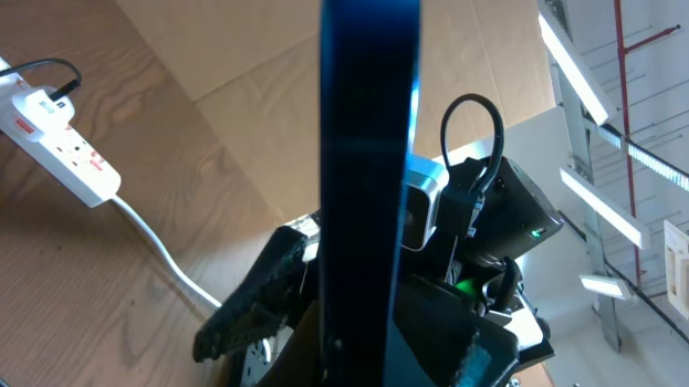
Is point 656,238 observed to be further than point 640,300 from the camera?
No

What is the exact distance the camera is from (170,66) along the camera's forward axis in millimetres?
818

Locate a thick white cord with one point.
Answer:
[162,250]

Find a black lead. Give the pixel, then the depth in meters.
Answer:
[66,90], 0.422 meters

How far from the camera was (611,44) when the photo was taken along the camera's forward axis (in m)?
2.990

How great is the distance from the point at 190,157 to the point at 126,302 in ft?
1.193

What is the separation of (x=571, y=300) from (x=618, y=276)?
0.652 m

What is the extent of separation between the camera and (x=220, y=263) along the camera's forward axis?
0.701 metres

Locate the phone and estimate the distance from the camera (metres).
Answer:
(369, 158), 0.052 metres

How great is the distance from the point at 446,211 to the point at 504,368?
10.8 cm

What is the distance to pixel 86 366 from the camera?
1.291 ft

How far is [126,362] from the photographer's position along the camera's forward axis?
438 mm

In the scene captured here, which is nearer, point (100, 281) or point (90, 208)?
point (100, 281)

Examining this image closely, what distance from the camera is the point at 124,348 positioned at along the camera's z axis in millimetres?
442

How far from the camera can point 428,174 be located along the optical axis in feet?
0.574

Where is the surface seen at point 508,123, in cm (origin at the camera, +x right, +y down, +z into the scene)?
(41.7, -17.9, 90.4)

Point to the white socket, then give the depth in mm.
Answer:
(63, 148), 452 mm

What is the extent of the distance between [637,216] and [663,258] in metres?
0.663

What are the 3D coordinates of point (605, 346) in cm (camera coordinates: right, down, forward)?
(338.5, 198.6, 456.6)

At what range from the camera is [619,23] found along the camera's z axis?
286.8 centimetres

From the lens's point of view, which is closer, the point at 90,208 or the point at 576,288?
the point at 90,208
